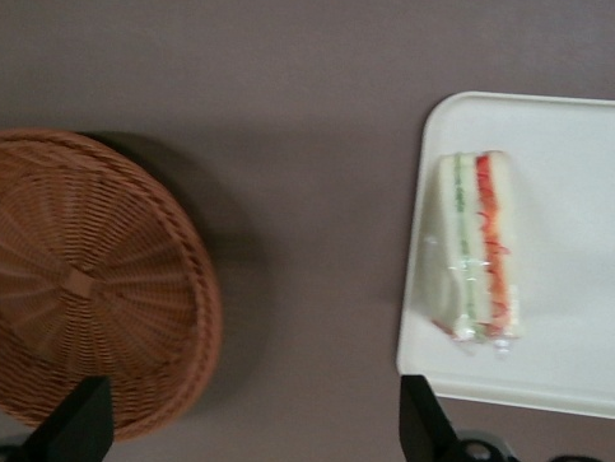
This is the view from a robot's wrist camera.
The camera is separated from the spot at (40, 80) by 43.1 cm.
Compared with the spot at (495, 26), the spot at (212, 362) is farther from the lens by 5.9 cm.
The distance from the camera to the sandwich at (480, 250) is 35.3 cm.
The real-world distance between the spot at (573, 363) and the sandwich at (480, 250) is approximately 16.6 cm.
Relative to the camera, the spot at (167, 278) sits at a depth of 45.5 cm.
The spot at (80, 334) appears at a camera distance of 48.7 cm.
